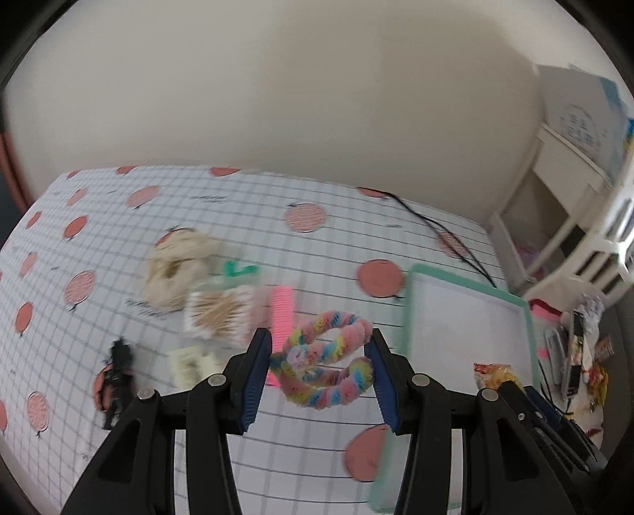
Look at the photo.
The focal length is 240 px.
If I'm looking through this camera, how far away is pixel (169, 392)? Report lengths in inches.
around 7.6 inches

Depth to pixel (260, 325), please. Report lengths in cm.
around 25.4 centimeters

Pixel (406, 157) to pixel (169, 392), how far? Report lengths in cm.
around 55.6 centimeters

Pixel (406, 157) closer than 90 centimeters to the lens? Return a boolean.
true

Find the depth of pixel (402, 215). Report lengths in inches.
around 15.9 inches

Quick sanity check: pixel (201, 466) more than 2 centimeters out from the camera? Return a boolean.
true

